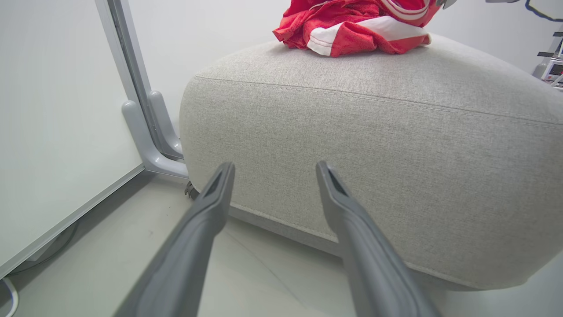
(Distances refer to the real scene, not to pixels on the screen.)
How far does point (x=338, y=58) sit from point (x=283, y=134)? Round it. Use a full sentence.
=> In the real scene, point (x=283, y=134) and point (x=338, y=58) are separated by 0.13 m, point to point.
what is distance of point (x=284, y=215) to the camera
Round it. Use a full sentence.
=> The range from the camera to point (x=284, y=215) is 0.35 m.
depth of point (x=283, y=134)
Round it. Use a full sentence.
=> The image puts point (x=283, y=134) at a depth of 0.28 m.
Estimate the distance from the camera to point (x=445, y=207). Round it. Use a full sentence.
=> The range from the camera to point (x=445, y=207) is 0.23 m.
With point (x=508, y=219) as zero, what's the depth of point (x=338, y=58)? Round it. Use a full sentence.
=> With point (x=508, y=219) set to zero depth, point (x=338, y=58) sits at 0.08 m.
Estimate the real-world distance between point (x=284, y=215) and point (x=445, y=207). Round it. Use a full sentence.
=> As the crow flies, point (x=284, y=215) to point (x=445, y=207) is 0.21 m.
